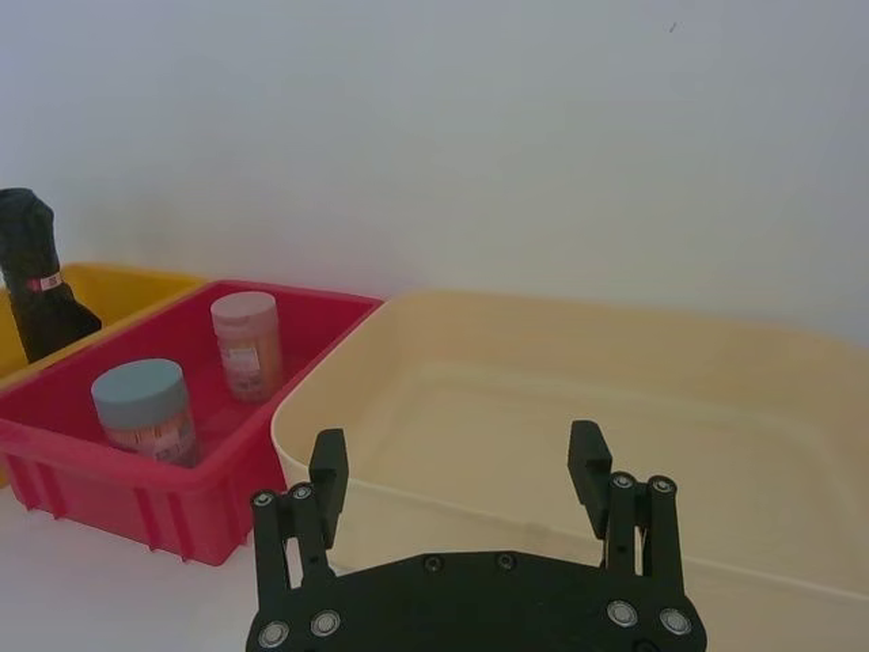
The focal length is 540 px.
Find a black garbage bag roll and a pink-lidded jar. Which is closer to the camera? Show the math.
Black garbage bag roll: at (52, 319), depth ≈ 45.5 cm
Pink-lidded jar: at (242, 315), depth ≈ 40.5 cm
Depths: 40.5 < 45.5
Closer: pink-lidded jar
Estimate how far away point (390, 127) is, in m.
0.429
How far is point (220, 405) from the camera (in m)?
0.437
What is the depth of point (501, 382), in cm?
47.1
